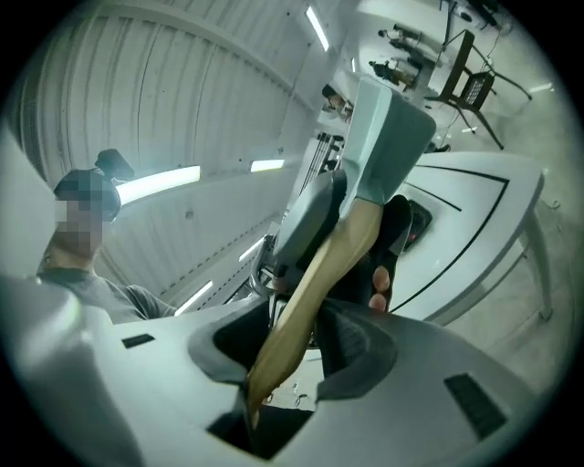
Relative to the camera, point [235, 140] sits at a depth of 1943 millimeters.
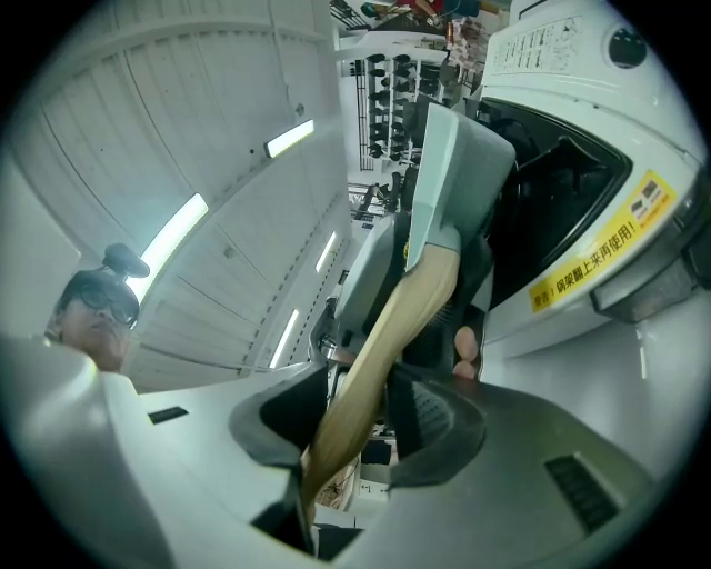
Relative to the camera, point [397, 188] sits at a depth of 1870 millimeters.
